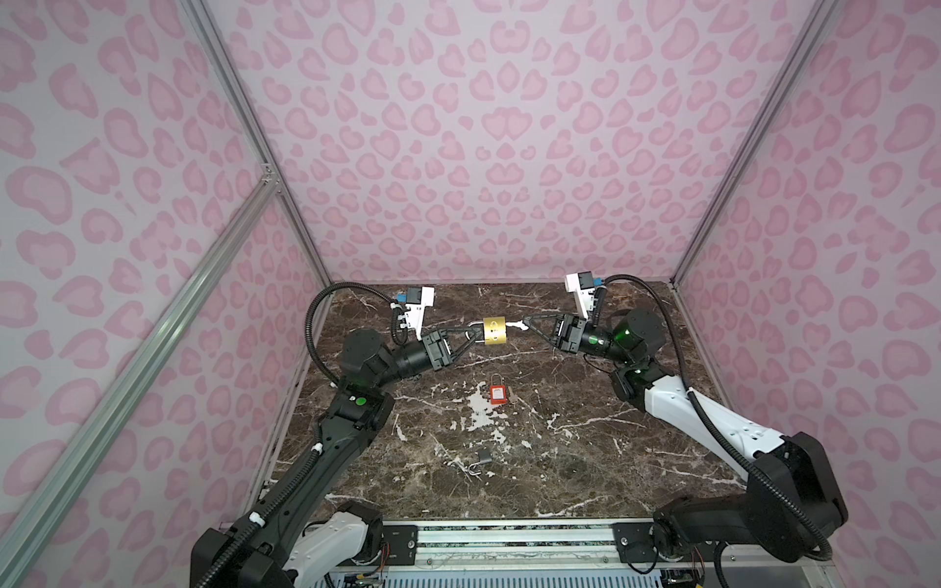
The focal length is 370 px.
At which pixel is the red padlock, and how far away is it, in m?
(499, 394), 0.949 m
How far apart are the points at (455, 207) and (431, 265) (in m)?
0.23
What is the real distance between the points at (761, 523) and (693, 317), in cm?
86.1
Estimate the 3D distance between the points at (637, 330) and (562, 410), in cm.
42.8
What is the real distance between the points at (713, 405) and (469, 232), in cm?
80.0
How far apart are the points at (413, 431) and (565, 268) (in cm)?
71.3
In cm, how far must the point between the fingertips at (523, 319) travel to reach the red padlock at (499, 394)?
33.8
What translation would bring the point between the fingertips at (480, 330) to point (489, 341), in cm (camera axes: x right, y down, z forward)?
1.5, 1.8, -0.2
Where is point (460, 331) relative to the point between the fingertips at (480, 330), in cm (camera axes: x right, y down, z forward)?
-3.4, 0.1, -1.8
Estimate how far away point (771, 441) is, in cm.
45.5
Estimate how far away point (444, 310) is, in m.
1.16
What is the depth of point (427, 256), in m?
1.19
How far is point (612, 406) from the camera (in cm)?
94.8
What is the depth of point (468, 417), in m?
0.93
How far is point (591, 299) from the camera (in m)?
0.67
